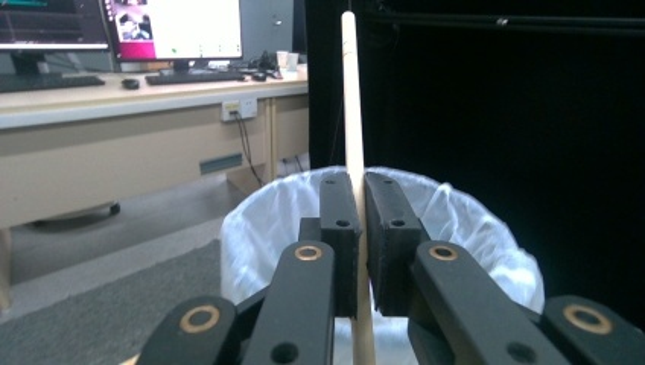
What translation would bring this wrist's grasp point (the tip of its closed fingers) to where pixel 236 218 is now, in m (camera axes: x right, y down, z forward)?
(-0.083, 0.023, 0.168)

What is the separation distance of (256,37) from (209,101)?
12.106ft

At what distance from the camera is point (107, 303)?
1.27 meters

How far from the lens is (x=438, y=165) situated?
1328 mm

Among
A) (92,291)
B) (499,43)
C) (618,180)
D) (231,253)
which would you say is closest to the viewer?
(231,253)

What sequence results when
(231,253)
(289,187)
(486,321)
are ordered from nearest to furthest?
(486,321), (231,253), (289,187)

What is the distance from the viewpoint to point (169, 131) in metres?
1.37

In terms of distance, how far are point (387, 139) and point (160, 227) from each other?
1.26m

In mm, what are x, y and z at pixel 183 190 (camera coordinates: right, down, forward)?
(-890, 52, 2099)

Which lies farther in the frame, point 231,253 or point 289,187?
point 289,187

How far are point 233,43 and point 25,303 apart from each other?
1463 millimetres

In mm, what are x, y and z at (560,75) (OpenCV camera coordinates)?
(662, -300, 912)

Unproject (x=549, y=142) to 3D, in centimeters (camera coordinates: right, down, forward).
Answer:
(67.6, -12.1, 97.6)

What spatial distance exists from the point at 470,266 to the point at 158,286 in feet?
5.03

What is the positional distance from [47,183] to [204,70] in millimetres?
863

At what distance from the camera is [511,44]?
3.261ft

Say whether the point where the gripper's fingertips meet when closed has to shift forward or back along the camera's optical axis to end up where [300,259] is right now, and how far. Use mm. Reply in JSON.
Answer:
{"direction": "back", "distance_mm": 45}

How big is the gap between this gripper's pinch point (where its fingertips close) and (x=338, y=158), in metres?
1.46

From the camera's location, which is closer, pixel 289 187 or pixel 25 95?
pixel 289 187

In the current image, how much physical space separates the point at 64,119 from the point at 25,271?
776 mm

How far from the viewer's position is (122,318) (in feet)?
3.96

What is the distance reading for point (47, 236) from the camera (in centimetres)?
162.4

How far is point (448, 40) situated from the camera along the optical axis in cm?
116.4

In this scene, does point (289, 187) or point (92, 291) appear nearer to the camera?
point (289, 187)

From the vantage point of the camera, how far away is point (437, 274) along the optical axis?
0.06 m

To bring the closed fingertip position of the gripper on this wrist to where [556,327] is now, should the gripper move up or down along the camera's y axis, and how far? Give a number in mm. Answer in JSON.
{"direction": "down", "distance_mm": 17}

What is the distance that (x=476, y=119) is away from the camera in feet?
3.77
